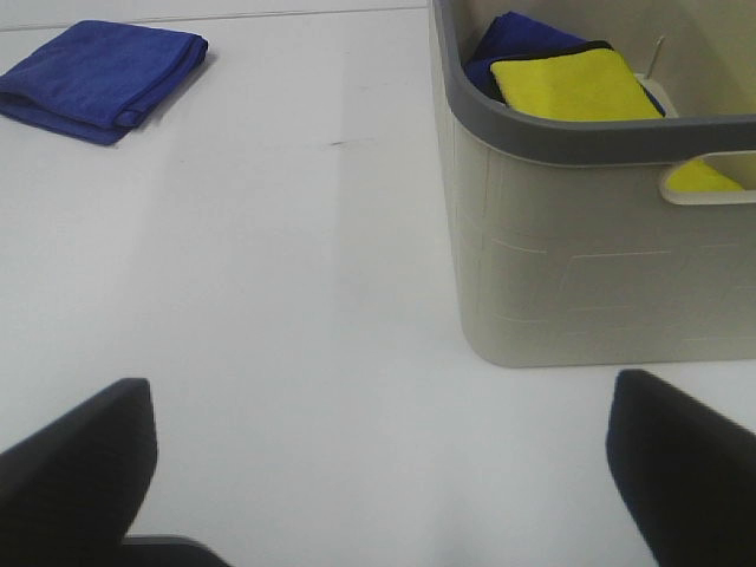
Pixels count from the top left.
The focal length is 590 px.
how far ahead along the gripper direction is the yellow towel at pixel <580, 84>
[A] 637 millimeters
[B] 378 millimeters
[B]
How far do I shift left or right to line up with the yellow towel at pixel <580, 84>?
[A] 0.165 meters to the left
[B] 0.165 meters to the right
[B]
